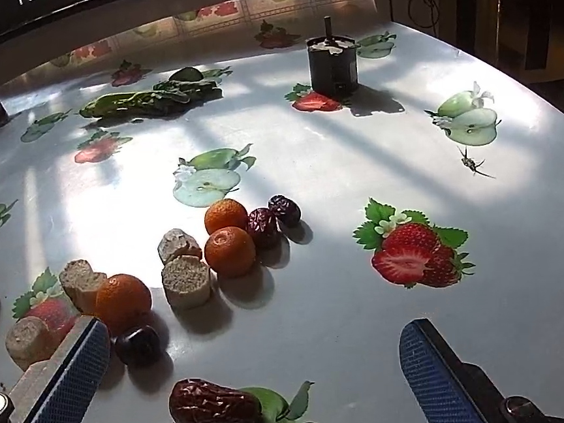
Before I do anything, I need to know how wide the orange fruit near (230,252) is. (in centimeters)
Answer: ~3.3 centimeters
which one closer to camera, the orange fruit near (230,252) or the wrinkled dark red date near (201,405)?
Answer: The wrinkled dark red date
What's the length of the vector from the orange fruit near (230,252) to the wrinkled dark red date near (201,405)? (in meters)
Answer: ~0.103 meters
